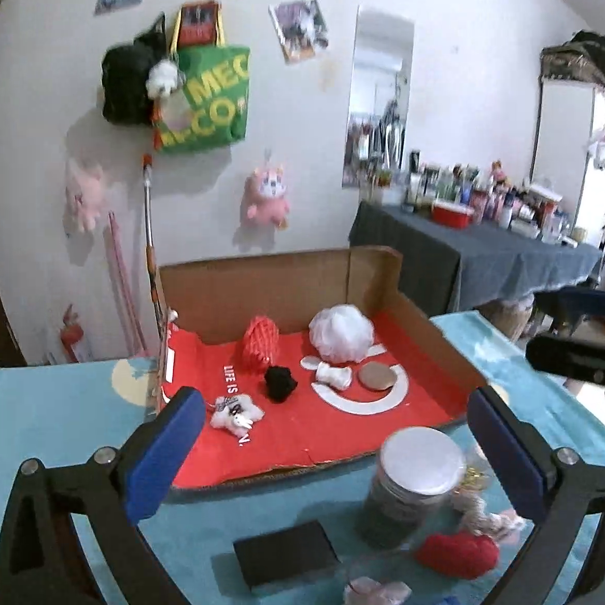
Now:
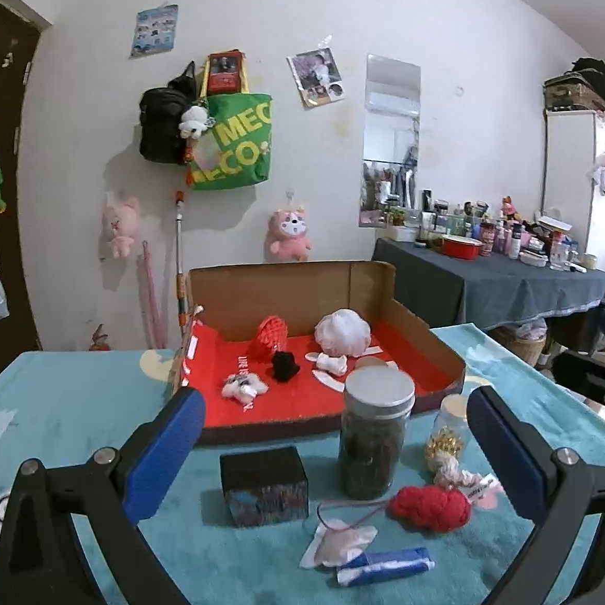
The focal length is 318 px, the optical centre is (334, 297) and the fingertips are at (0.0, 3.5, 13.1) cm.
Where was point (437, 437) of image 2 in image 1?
[461, 474]
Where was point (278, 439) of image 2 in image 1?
[284, 481]
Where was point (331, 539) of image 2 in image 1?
[363, 603]
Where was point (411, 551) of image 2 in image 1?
[442, 602]
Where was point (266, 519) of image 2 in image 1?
[289, 584]
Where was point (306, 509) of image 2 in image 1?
[331, 573]
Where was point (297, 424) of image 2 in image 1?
[305, 468]
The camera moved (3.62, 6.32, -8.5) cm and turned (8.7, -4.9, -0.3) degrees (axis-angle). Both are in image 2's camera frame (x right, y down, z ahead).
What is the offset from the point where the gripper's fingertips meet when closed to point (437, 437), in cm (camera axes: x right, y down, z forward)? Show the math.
In image 1: (461, 474)
Lens distortion: too large to triangulate
Depth: about 30.0 cm
Right of the camera: about 10.8 cm
Down from the camera: about 14.7 cm
From the fingertips = (right, down, depth) - fingertips = (10.8, 14.7, 30.0) - (0.0, 3.5, 13.1) = (10.8, 11.2, 16.9) cm
Between the fingers? no
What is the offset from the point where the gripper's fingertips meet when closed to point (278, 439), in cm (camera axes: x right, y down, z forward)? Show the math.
In image 1: (284, 481)
Lens distortion: too large to triangulate
Depth: about 33.7 cm
Right of the camera: about -6.5 cm
Down from the camera: about 16.4 cm
From the fingertips = (right, down, depth) - fingertips = (-6.5, 16.4, 33.7) - (0.0, 3.5, 13.1) = (-6.5, 12.9, 20.6) cm
Between the fingers? no
